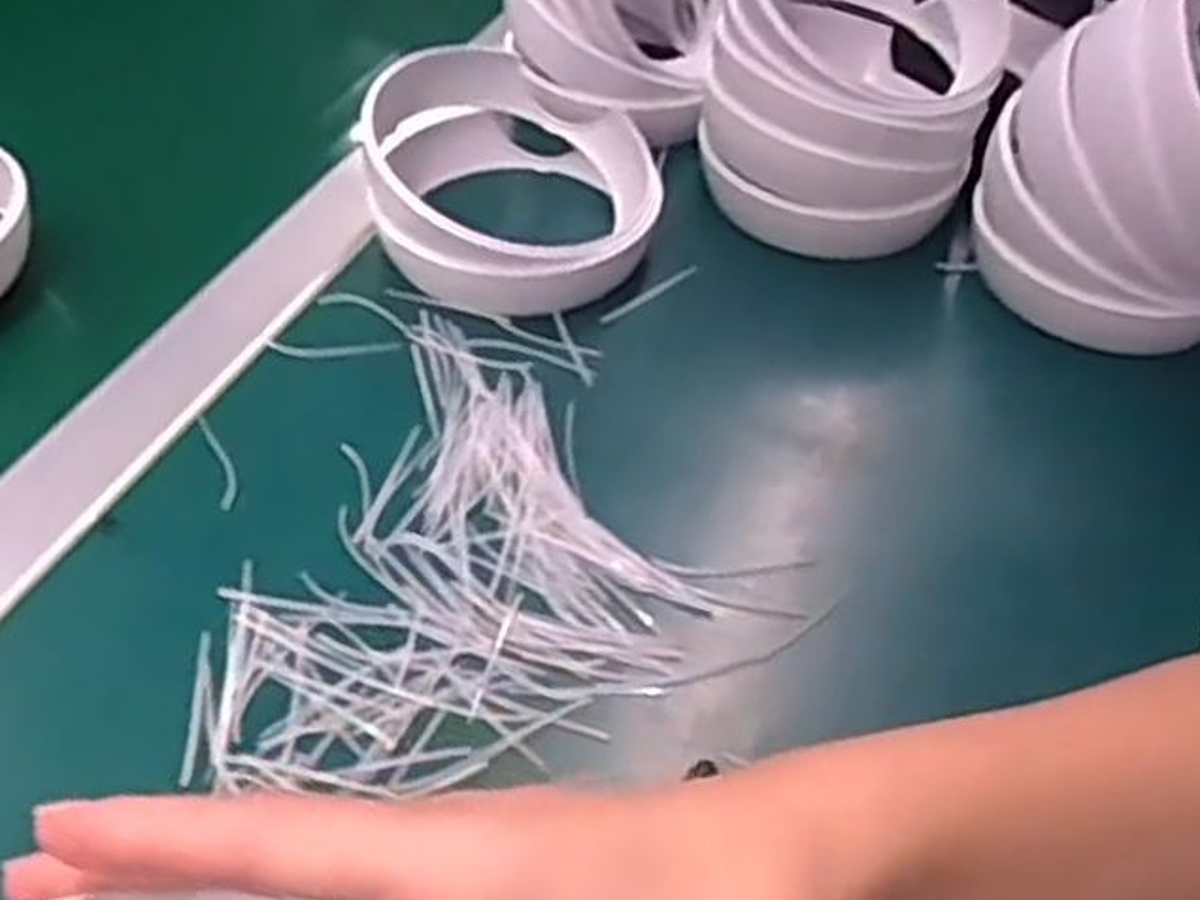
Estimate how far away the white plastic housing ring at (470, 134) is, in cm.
52.0
